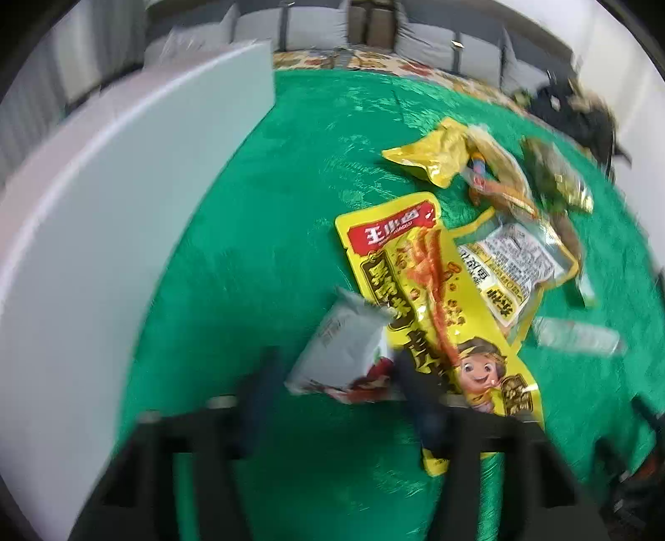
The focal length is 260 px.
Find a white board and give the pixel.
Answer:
(137, 216)

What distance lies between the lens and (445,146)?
0.218 metres

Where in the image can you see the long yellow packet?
(421,300)

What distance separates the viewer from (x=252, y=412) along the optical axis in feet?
0.236

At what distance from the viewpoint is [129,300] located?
0.381 feet

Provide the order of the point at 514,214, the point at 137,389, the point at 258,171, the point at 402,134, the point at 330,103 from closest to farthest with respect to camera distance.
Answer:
1. the point at 137,389
2. the point at 514,214
3. the point at 258,171
4. the point at 402,134
5. the point at 330,103

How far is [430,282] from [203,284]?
134mm

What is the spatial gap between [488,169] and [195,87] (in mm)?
289

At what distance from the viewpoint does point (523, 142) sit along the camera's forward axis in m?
0.248

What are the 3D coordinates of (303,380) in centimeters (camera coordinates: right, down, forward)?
(-1.4, 5.1, 11.2)

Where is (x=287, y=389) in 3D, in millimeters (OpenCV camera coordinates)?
(-23, 59, 118)

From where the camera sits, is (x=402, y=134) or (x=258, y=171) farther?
(x=402, y=134)

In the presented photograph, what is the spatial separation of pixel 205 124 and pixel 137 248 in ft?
0.350

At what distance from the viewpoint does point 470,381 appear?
0.099 metres

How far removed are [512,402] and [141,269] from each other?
217mm

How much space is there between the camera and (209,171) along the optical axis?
184mm

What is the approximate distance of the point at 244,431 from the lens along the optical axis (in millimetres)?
65

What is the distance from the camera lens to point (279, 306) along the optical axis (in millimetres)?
143

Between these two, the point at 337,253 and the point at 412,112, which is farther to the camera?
the point at 412,112

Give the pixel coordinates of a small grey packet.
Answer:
(345, 354)
